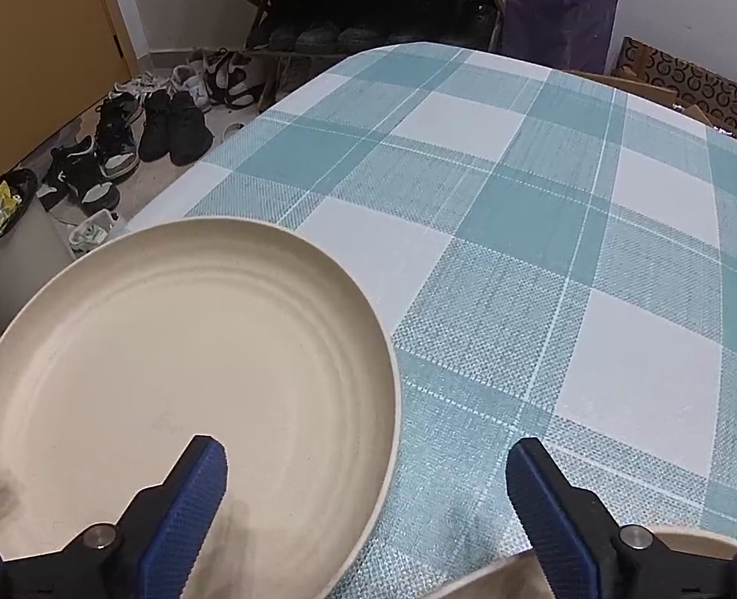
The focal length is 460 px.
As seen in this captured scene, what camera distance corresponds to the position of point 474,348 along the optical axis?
0.187 m

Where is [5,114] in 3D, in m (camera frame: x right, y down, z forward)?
(-1.325, -0.709, 1.194)

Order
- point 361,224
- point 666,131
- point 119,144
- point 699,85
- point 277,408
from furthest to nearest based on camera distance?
point 119,144, point 699,85, point 666,131, point 361,224, point 277,408

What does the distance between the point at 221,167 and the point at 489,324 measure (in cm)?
20.3

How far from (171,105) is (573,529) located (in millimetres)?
1364

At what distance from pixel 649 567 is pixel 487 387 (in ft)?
0.385

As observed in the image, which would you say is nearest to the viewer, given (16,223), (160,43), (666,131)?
(666,131)

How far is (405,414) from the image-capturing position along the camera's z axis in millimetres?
171

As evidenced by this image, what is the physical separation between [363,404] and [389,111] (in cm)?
23.7

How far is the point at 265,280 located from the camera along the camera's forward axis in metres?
0.202

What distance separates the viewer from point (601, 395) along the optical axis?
0.553ft

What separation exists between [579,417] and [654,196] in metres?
0.171

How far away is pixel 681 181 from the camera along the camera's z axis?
258mm

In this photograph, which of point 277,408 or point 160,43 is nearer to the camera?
point 277,408

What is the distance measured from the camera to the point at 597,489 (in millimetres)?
144

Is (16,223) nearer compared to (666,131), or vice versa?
(666,131)

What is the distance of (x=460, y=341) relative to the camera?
19.0 cm

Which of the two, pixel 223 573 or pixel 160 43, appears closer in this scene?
pixel 223 573

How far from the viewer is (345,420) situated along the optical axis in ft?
0.528

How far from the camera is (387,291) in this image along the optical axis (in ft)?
0.689

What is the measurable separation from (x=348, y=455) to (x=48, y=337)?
16.4cm

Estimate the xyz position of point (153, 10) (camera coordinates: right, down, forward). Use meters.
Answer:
(-0.862, -1.186, 1.444)

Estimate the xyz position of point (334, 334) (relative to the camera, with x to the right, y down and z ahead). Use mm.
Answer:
(-14, 14, 181)
